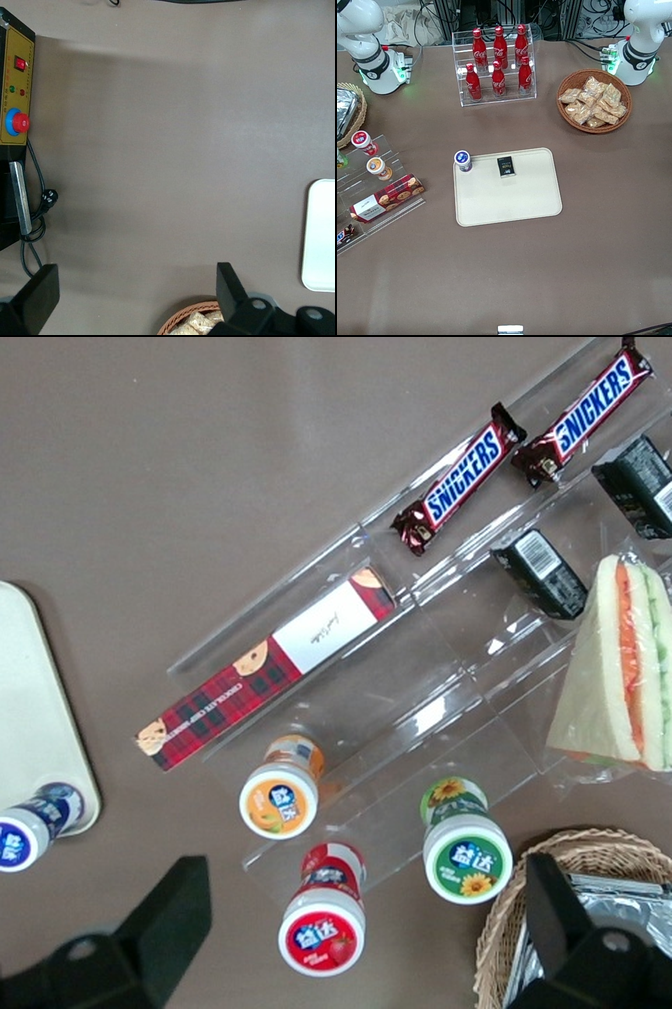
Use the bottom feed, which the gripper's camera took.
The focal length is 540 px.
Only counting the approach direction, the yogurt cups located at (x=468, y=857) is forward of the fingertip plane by 16.9cm.
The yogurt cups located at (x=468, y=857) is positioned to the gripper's right.
